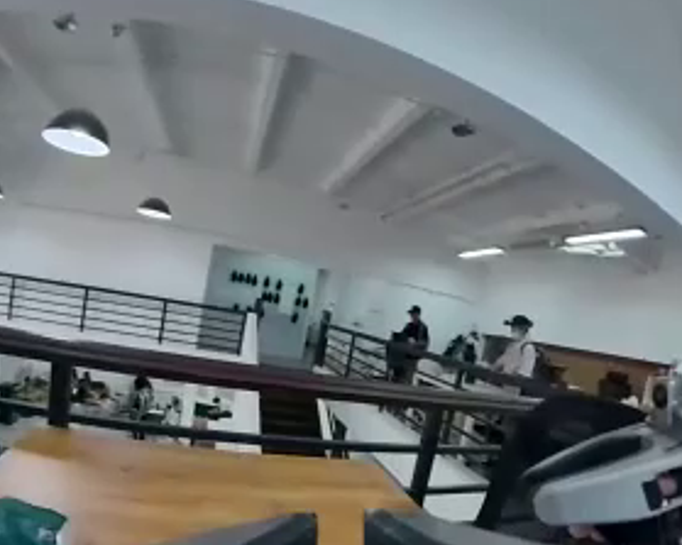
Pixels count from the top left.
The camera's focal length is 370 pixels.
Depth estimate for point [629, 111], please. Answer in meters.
1.704 meters.
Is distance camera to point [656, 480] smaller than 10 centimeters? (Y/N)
N.
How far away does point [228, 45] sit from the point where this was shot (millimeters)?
3601 millimeters.
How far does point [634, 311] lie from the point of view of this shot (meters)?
4.916 meters.
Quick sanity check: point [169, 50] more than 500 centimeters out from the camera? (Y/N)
N.
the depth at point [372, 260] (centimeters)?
717.0 centimeters.
